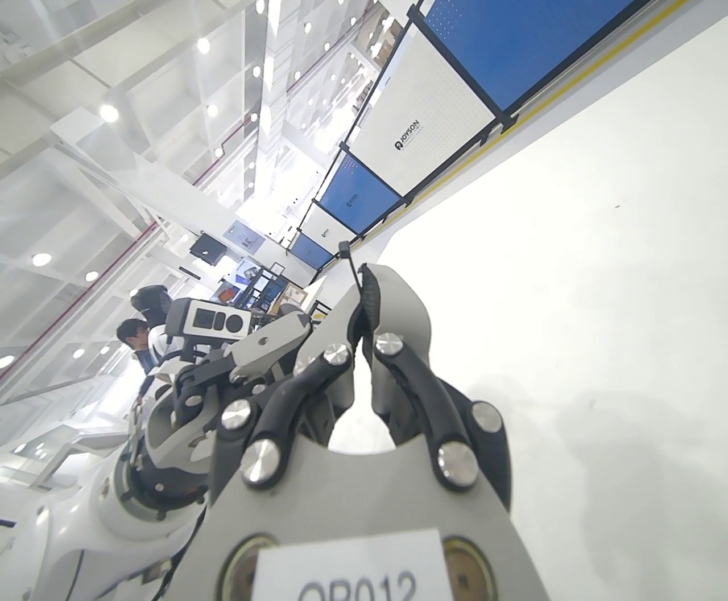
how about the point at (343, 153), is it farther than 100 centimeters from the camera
yes
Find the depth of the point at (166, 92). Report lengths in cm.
476 centimeters
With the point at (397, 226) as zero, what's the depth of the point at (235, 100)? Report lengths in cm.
276 centimeters
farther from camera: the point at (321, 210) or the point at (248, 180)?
the point at (248, 180)
